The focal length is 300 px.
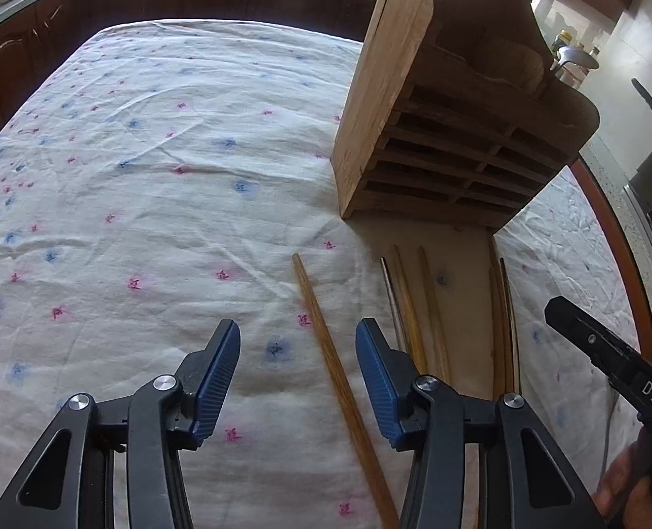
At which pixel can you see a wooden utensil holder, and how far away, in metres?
[448, 122], 0.127 metres

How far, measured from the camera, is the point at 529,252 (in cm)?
23.3

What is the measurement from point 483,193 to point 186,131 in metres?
0.209

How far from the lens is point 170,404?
0.069m

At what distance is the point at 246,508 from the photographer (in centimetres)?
9.8

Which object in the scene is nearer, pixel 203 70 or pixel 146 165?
pixel 146 165

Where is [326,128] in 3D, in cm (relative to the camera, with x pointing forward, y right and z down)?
(22.6, 0.2, -10.8)

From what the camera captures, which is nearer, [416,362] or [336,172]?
[416,362]

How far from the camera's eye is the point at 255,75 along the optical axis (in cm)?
24.3

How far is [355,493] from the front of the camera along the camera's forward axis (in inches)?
4.48

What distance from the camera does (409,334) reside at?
0.160 m

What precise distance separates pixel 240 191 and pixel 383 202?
8.6 cm

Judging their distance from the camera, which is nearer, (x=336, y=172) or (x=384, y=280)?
(x=384, y=280)

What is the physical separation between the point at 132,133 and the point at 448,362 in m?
0.258

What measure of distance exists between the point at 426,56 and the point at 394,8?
0.129 ft

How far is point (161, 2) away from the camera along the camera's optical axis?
2.375 feet

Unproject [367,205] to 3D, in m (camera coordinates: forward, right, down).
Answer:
(0.180, 0.025, -0.035)

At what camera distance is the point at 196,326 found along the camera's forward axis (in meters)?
0.131
